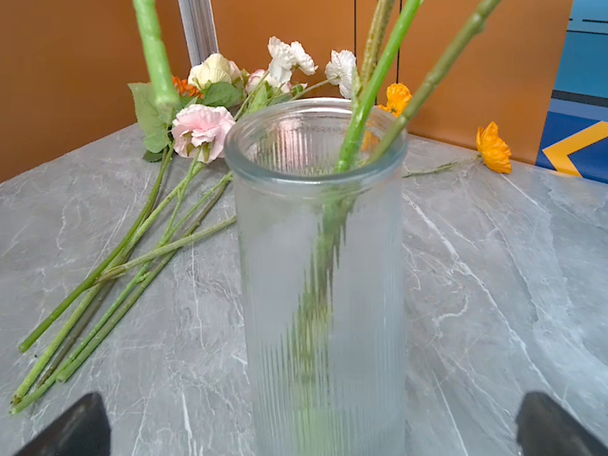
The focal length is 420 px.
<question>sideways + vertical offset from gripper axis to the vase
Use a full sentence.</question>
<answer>The in-plane displacement between the gripper axis and the vase amounts to 0.3 centimetres to the right and 1.6 centimetres up.</answer>
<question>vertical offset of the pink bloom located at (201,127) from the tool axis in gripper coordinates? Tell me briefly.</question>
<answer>It's 8.8 centimetres down.</answer>
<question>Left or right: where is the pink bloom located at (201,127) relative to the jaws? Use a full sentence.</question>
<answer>Relative to the end effector, the pink bloom located at (201,127) falls on the left.</answer>
